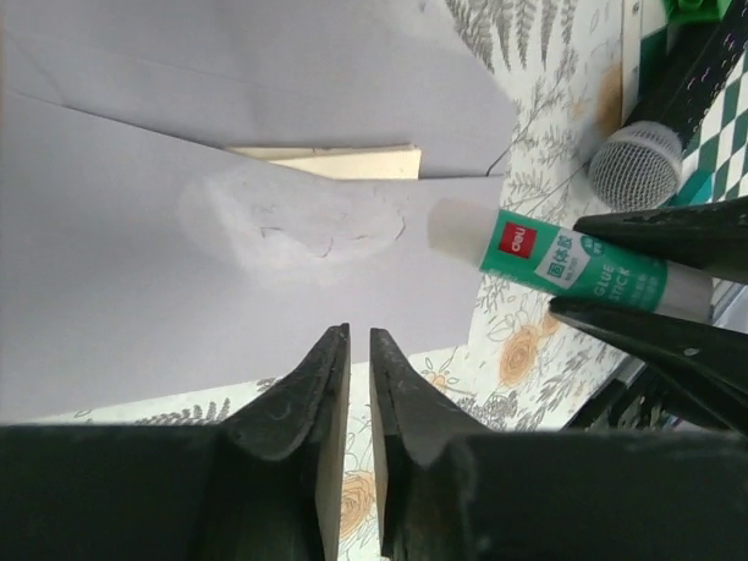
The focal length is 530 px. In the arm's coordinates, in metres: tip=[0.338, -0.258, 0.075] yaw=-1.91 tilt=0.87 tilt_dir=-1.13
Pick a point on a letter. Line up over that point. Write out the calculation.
Letter: at (333, 161)
Where the gripper would land: (247, 282)
Offset right in the image ≈ 0.039 m
Offset up in the image ≈ 0.042 m
Image right, in the arm's axes = (cos(yaw), sin(yaw)) = (cos(-1.91), sin(-1.91)) = (-0.333, -0.943)
Image up, in the arm's axes = (-sin(yaw), cos(yaw)) = (0.943, -0.333)
Move = offset right × image right + offset up × image up = 0.039 × (-0.333, -0.943) + 0.042 × (0.943, -0.333) = (0.027, -0.051) m
Target = tip + move = (0.338, -0.258) + (0.027, -0.051) = (0.365, -0.309) m
Length of the move = √(0.027² + (-0.051)²) = 0.058 m
Already lined up (within 0.02 m)? 0.058 ≥ 0.02, so no
